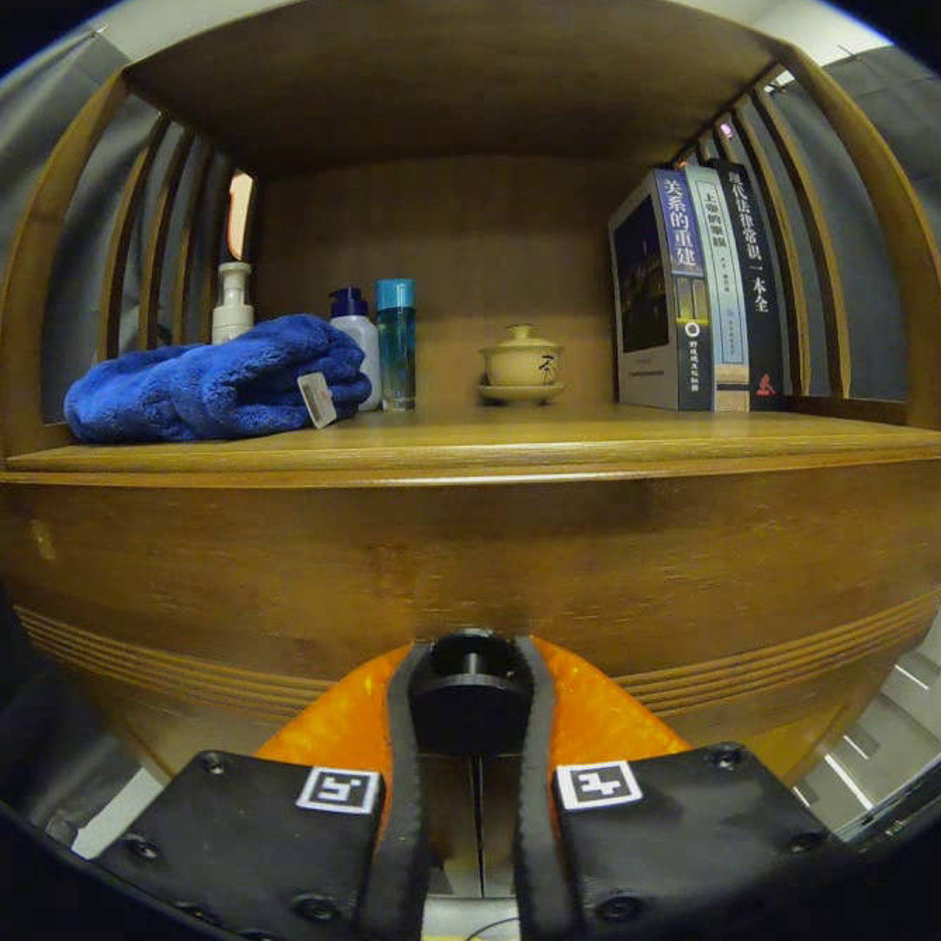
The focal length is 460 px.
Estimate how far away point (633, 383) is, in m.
0.45
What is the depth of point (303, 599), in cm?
17.7
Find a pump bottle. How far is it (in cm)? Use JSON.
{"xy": [231, 303], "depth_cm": 41.2}
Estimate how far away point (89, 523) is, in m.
0.17
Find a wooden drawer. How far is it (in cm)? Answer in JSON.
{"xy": [476, 560], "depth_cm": 17.6}
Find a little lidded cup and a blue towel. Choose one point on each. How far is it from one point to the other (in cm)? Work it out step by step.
Little lidded cup: at (523, 363), depth ≈ 43.1 cm
Blue towel: at (215, 388), depth ≈ 19.4 cm
Difference in the image plane ≈ 18.6 cm
Depth difference = 43.1 − 19.4 = 23.7 cm
Distance = √(difference in the image plane² + depth difference²) = √(18.6² + 23.7²) = 30.1 cm
